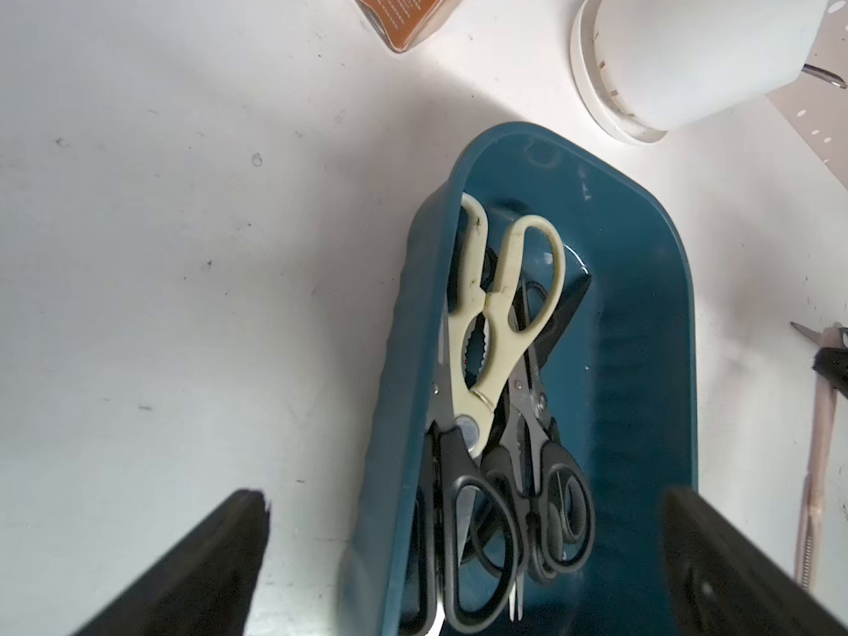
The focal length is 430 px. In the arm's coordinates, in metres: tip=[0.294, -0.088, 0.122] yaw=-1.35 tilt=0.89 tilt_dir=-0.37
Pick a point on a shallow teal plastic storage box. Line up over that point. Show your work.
Shallow teal plastic storage box: pixel (643, 351)
Where the gripper would land: (315, 440)
Error right in the image ≈ 0.175 m
Error up in the image ≈ 0.037 m
Image right, in the arm's axes = (cos(yaw), sin(yaw)) = (cos(-1.35), sin(-1.35)) = (0.219, -0.976)
Image up, in the arm's axes = (-sin(yaw), cos(yaw)) = (0.976, 0.219)
Move = error right × image right + error up × image up = 0.175 × (0.219, -0.976) + 0.037 × (0.976, 0.219) = (0.074, -0.163) m
Target = tip + move = (0.294, -0.088) + (0.074, -0.163) = (0.368, -0.251) m
Length of the move = √(0.074² + (-0.163)²) = 0.179 m
Already lined up (within 0.02 m)? 0.179 ≥ 0.02, so no
